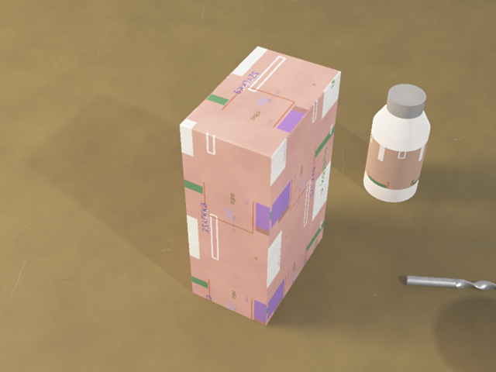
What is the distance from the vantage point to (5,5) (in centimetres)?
87.0

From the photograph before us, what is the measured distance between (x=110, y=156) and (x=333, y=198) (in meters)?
0.211

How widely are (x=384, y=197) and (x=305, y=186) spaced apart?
0.148m

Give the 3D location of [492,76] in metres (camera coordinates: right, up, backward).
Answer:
(0.262, 0.118, -0.765)

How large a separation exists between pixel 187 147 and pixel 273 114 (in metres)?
0.058

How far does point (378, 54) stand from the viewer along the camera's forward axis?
0.794 m

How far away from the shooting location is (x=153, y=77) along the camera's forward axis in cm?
75.9

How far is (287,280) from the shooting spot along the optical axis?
53.9cm

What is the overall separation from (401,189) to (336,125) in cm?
11.7

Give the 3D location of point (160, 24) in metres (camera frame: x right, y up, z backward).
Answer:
(-0.103, 0.190, -0.839)

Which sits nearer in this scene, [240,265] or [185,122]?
[185,122]

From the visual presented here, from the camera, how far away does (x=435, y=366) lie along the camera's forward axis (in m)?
0.504

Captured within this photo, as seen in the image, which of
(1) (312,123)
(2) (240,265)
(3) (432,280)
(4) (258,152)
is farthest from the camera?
(3) (432,280)

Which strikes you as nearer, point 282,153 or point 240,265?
point 282,153

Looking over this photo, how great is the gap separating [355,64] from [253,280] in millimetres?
362

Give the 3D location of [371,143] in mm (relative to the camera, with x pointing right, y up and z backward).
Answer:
(105, 36, -603)

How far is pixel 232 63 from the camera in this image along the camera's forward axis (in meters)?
0.779

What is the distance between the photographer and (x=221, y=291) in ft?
1.735

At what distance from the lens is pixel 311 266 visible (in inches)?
22.42

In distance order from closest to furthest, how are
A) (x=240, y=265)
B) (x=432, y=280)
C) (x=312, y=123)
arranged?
1. (x=312, y=123)
2. (x=240, y=265)
3. (x=432, y=280)

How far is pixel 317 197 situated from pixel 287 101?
106mm

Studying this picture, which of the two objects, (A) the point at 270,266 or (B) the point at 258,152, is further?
(A) the point at 270,266

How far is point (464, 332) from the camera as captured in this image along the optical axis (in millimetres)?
525
